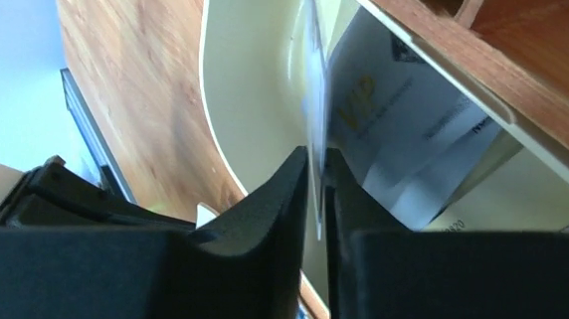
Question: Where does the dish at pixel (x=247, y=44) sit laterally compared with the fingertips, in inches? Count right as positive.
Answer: -1.1

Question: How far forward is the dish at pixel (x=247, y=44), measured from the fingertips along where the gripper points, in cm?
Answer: 4.4

